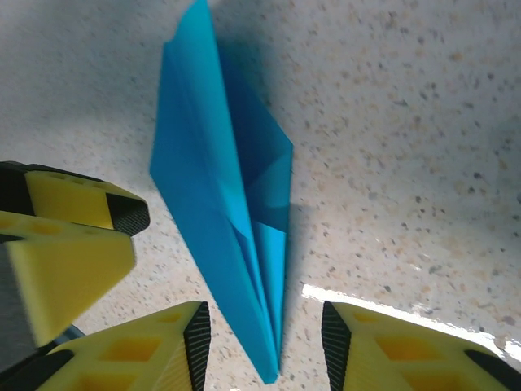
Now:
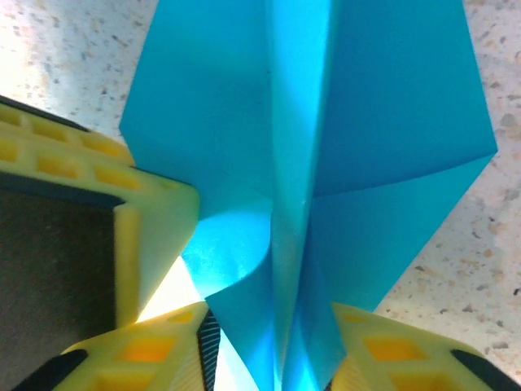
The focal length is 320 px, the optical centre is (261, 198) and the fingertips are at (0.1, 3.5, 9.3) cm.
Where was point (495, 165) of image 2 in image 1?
[297, 158]
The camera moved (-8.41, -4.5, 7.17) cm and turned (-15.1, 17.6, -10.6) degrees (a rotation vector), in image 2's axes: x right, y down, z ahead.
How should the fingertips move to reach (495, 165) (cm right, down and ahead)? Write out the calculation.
Match in image 1: (297, 158)
Lens distortion: small
Corrected for the turn = (297, 158) rotated by (15.1, -17.6, 10.6) degrees = (213, 65)
Disparity in x = 213 − 495 = -282 px
Pixels from centre = 213 − 261 = -48 px
Depth = (focal length × move right − pixels from centre × move ahead) ÷ disparity = (320 × (-8.41) − (-48) × 7.17) ÷ (-282) = (-2691.2 − (-344.16)) ÷ (-282) = -2347.04 ÷ (-282) = 8.3 cm
Right of the camera = (x − centre x) × depth ÷ focal length = (495 − 261) × 8.3 ÷ 320 = 6.1 cm
Down from the camera = (y − centre y) × depth ÷ focal length = (165 − 198) × 8.3 ÷ 320 = -0.9 cm
Offset = (right, down, depth) − fingertips = (6.1, -0.9, 8.3) − (0.1, 3.5, 9.3) = (6.0, -4.4, -1.0) cm
If I closed now, would that point be between the fingertips? no
